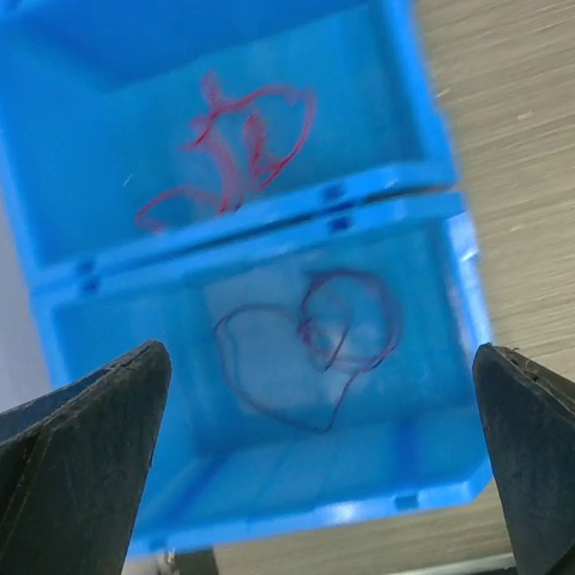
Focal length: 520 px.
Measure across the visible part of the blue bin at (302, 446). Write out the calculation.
Physical span ≈ 14.8 cm
Opposite edges: (245, 238), (319, 526)
Apparent span = sqrt((319 - 245)^2 + (526 - 238)^2) = 297 px
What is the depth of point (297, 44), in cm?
35.4
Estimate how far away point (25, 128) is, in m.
0.287
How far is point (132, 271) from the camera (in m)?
0.265
